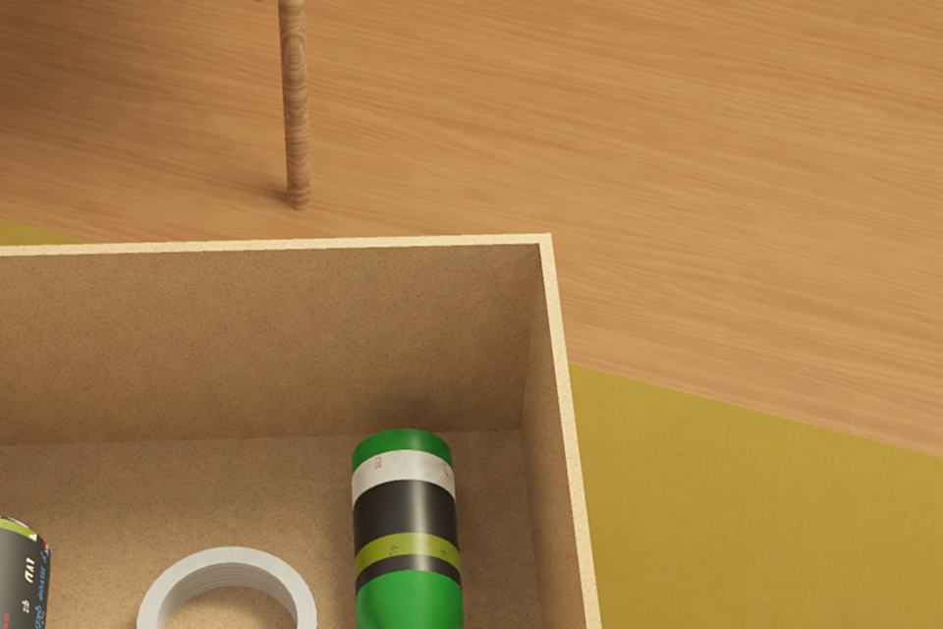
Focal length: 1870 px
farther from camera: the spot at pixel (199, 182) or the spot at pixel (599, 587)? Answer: spot at pixel (199, 182)
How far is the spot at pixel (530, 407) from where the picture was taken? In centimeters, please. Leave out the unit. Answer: 106.2
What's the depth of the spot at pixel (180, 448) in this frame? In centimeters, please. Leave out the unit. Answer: 110.4
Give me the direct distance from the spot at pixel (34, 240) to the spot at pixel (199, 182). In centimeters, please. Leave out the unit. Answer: 103.8
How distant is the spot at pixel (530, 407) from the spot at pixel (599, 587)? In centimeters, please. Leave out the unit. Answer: 10.9
